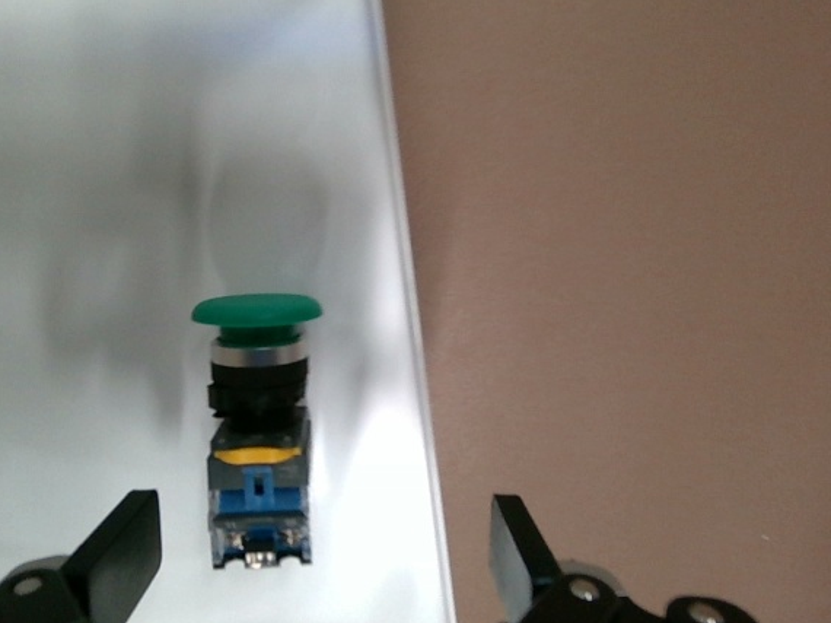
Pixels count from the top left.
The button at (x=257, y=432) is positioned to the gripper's left.
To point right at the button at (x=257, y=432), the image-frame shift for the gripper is up.
